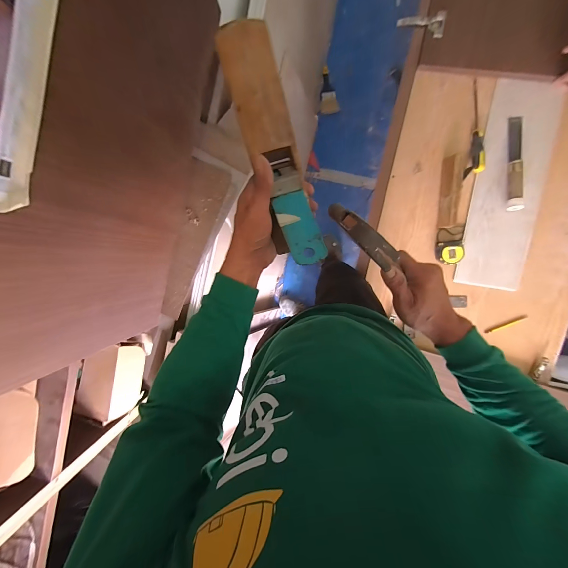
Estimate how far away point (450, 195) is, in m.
0.710
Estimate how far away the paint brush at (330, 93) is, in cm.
133.4
